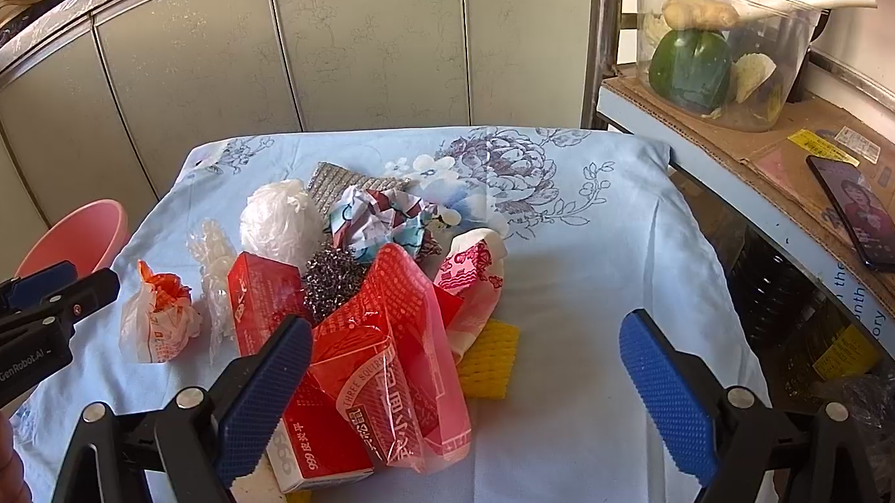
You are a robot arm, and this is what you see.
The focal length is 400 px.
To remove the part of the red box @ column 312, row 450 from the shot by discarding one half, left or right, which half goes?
left
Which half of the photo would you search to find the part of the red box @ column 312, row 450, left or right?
left
